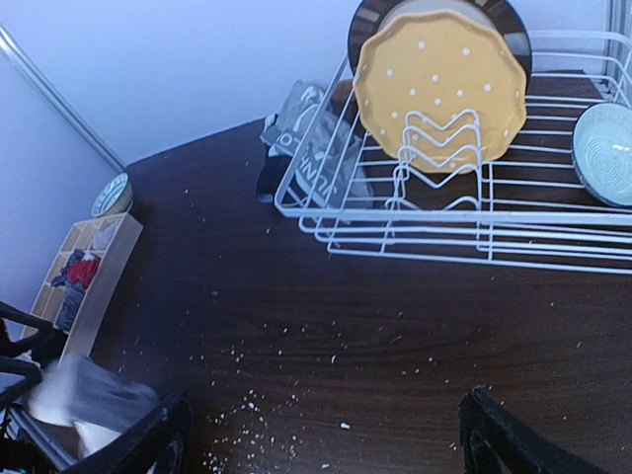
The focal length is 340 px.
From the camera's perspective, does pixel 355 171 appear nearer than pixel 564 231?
No

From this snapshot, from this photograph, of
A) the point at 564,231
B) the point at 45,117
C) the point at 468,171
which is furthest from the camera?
the point at 45,117

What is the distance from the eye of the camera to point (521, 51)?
287 millimetres

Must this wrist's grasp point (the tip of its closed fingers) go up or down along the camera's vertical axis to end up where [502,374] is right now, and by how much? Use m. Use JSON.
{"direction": "down", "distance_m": 0.067}

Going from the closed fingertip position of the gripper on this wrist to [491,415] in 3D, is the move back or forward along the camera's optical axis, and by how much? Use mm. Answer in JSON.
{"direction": "back", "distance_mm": 21}

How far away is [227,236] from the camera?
0.483m

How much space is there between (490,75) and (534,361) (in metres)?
0.286

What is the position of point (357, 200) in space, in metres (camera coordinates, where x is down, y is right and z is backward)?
(-0.041, 0.046, -0.407)

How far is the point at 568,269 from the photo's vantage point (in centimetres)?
26.5

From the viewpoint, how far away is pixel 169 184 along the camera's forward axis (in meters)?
0.659

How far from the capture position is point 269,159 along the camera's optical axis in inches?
19.88

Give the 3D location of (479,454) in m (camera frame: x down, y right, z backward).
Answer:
(0.064, 0.046, -0.076)

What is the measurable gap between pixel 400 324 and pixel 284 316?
0.130 meters

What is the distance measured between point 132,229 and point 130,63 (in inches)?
14.30

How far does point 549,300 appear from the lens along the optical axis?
261 mm

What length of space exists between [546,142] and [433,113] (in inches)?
6.32

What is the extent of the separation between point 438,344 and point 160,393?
1.123 feet

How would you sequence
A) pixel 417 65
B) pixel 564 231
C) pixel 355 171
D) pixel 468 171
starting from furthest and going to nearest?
pixel 355 171
pixel 468 171
pixel 417 65
pixel 564 231

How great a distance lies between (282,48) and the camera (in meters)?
0.521

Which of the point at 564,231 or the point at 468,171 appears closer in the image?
the point at 564,231

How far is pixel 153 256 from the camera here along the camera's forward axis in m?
0.534

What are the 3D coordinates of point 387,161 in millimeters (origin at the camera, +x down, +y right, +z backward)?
(-94, 86, -418)

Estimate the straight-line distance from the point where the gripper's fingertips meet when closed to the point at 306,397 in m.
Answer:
0.236

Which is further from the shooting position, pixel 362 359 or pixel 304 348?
pixel 304 348

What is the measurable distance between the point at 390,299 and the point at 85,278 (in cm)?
51.0

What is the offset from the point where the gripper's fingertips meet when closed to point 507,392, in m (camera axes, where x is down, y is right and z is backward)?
(0.080, 0.158, -0.142)

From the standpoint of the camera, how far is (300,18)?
0.468 m
